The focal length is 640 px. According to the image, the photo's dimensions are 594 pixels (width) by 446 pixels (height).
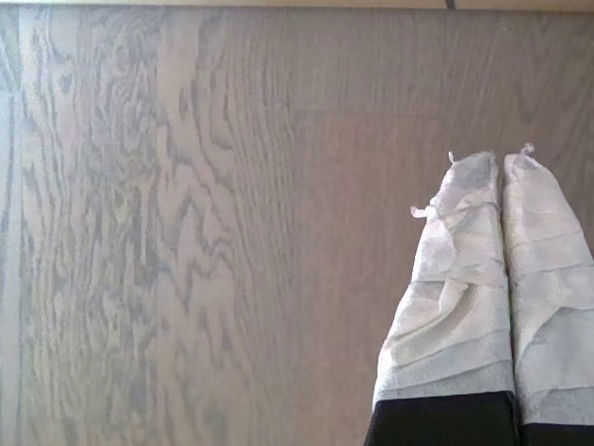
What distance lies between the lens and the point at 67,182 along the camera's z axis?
67.0 centimetres

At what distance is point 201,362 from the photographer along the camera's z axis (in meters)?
0.659

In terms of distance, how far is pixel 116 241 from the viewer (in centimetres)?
66.5

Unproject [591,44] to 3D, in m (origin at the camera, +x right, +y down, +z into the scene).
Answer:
(0.258, -0.157, 0.524)

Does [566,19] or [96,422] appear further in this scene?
[96,422]

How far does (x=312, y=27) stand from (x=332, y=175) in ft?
0.443

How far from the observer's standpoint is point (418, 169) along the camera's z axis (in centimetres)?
57.8

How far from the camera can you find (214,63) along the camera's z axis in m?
0.615

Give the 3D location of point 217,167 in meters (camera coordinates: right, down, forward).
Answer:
(-0.070, -0.052, 0.628)

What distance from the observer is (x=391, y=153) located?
583 millimetres

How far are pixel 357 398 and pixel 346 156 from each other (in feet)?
0.758

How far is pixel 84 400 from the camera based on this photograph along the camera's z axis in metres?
0.697

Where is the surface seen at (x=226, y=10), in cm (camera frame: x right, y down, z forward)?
(-6.0, -19.3, 60.2)

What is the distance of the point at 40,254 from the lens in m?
0.688

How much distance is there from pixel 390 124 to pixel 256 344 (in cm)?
24.7

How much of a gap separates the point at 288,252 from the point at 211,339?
11.6cm

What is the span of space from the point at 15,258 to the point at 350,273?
33.1 centimetres

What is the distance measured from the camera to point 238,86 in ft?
2.008

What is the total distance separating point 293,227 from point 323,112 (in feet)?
0.366
